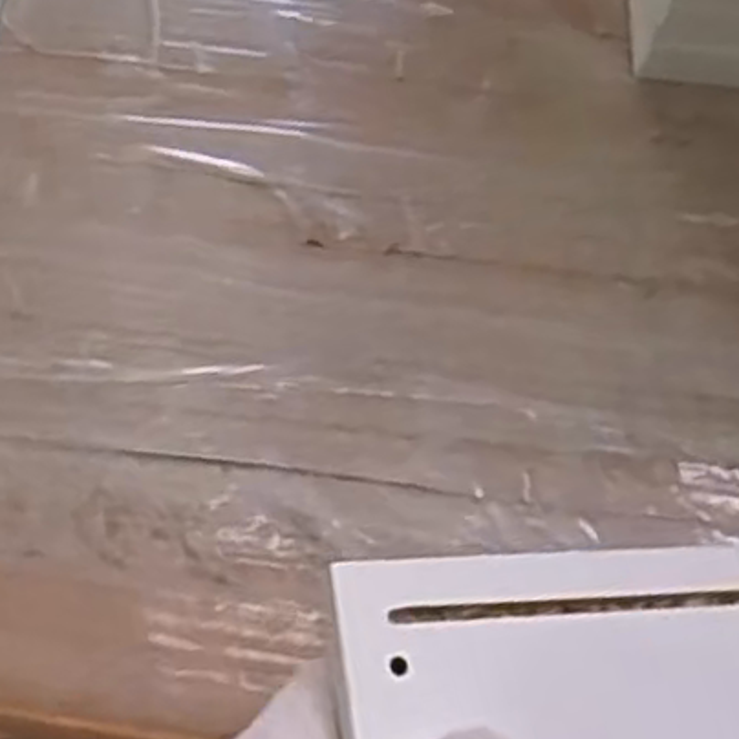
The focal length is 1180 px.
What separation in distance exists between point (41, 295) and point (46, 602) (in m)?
0.13

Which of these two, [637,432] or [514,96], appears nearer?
[637,432]

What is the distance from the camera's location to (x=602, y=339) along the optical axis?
0.50 m

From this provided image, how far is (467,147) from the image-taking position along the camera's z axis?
0.54 m

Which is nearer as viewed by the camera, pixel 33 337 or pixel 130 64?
pixel 33 337

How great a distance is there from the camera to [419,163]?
1.756ft

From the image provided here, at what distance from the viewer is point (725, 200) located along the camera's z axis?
0.55m

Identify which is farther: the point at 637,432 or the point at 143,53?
the point at 143,53

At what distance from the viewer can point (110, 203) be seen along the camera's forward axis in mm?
503

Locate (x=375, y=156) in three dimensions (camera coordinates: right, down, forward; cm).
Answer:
(0.3, -9.7, 53.3)

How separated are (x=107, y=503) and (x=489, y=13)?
12.02 inches

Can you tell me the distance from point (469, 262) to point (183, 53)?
0.17 metres

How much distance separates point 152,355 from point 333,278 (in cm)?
8.3

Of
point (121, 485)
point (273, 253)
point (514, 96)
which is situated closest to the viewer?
point (121, 485)

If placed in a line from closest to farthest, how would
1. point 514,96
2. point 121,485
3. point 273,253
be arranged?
point 121,485
point 273,253
point 514,96

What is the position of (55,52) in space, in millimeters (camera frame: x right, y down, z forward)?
(-149, -150, 536)

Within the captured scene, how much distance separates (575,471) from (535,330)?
0.06m

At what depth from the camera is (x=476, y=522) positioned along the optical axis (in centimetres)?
46.0

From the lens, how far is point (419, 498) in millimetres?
461

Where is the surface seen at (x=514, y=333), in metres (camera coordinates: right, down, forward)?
(0.059, -0.016, 0.500)

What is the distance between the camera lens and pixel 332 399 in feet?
1.56

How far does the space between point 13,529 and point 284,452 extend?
0.11 m

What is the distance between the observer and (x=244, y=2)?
0.56m
